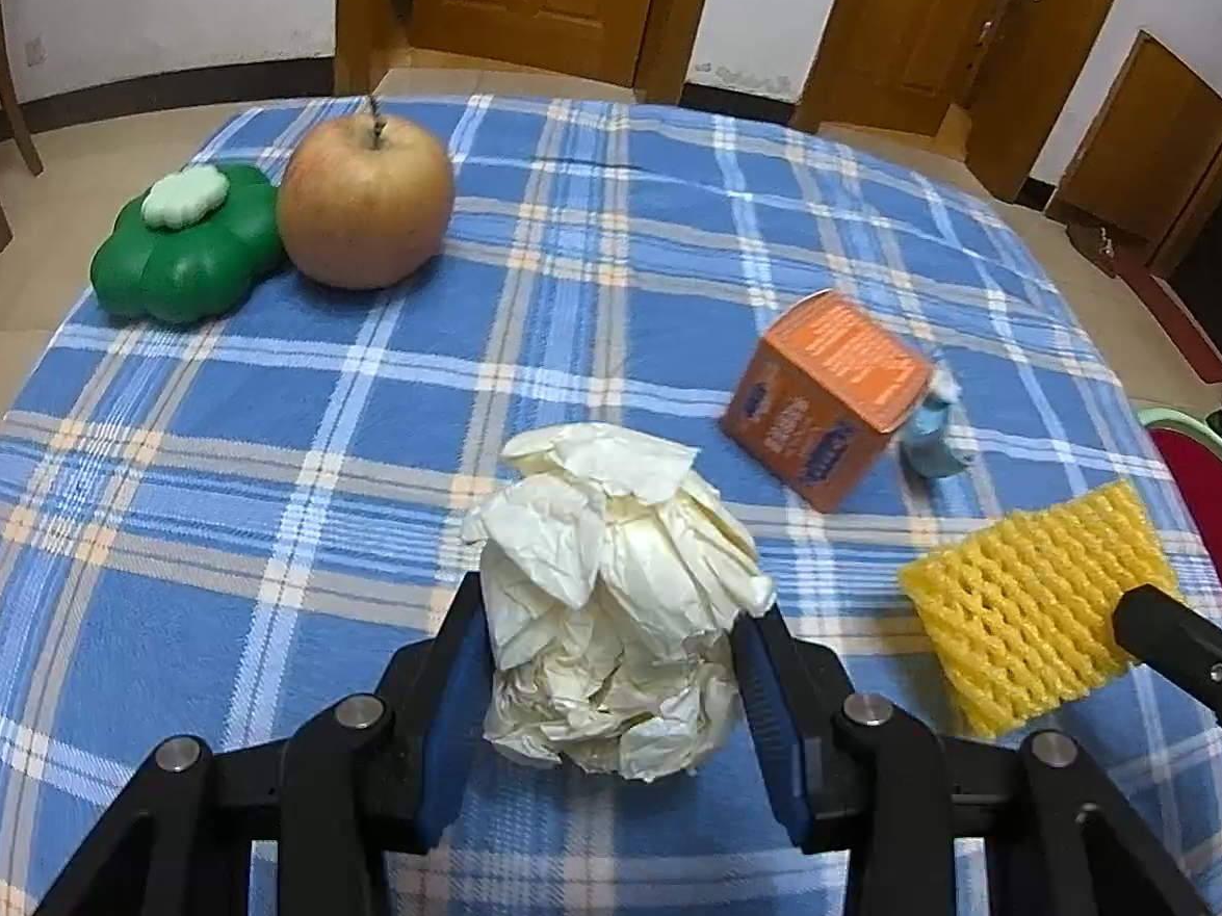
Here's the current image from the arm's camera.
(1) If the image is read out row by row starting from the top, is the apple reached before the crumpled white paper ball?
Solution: Yes.
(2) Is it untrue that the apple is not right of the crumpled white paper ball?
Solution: No.
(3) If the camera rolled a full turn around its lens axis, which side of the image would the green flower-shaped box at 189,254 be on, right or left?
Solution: Left.
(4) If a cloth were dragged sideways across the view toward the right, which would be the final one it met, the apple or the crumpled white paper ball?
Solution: The crumpled white paper ball.
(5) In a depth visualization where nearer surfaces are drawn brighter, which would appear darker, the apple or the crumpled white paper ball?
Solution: The apple.
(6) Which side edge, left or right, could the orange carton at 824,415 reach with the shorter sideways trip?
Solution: Right.
